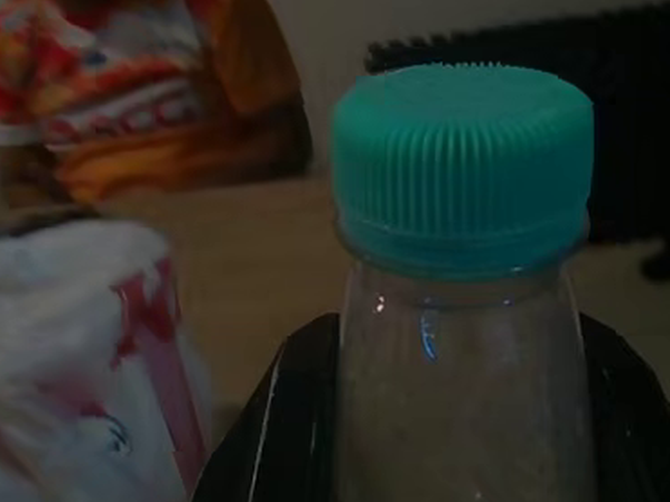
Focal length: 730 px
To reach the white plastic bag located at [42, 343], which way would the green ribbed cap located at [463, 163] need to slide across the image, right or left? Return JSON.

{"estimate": "left"}

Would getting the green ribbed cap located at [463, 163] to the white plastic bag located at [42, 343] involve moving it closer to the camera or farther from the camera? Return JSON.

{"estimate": "farther"}

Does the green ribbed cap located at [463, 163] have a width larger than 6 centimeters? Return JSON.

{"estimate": false}

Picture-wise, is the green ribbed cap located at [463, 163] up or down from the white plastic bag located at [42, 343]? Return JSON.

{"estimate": "up"}

